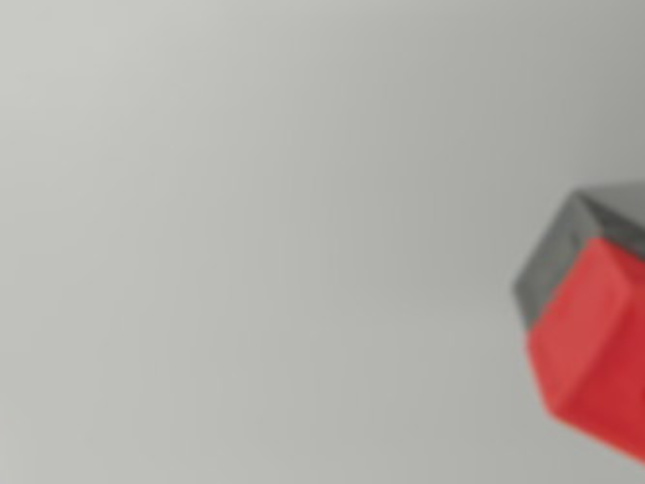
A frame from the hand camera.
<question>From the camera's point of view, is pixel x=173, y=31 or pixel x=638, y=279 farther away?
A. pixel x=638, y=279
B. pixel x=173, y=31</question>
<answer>B</answer>
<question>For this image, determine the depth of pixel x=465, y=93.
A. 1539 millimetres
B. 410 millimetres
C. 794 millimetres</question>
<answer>B</answer>
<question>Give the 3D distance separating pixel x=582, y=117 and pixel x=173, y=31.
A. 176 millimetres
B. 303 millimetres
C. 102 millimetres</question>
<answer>A</answer>
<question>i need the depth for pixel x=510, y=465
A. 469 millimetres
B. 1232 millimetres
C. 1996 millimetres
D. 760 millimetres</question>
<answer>A</answer>
